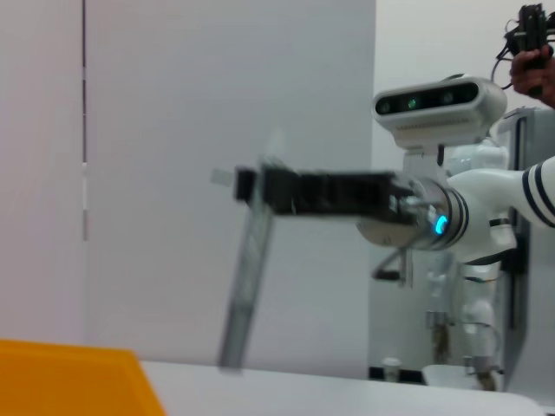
> I'd like the distance from the camera to the surface at (344,107). Give it in mm. Answer in a sentence.
From the lens, the surface at (344,107) is about 695 mm away.
> Measure the surface at (480,22) to the surface at (344,107), straight line. Give it in mm. Answer in a sentence.
distance from the surface at (480,22) to the surface at (344,107) is roughly 2082 mm
> The surface at (349,67) and the surface at (480,22): which of them is farther from the lens? Answer in a sentence.
As for the surface at (349,67) and the surface at (480,22), the farther away is the surface at (480,22).
> For this photo, is the surface at (550,320) or the surface at (218,271) closer to the camera? Answer in a sentence.
Measured from the camera, the closer of the surface at (550,320) and the surface at (218,271) is the surface at (218,271).
> What's the distance to the surface at (97,224) from the camera position in mm? Answer in a sentence.
Looking through the camera, the surface at (97,224) is about 752 mm away.
> How far does the camera sit from the surface at (488,341) in mm? Answer in a sentence.
The distance between the lens and the surface at (488,341) is 1676 mm.
